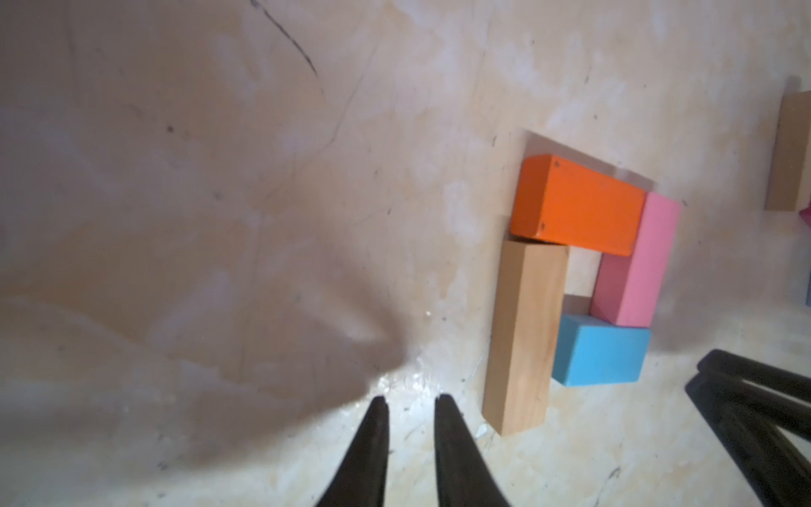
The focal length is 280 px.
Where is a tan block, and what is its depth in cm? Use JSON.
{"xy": [524, 334], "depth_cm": 11.4}
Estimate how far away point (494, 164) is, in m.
0.11
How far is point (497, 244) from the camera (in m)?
0.12
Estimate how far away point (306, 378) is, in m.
0.09
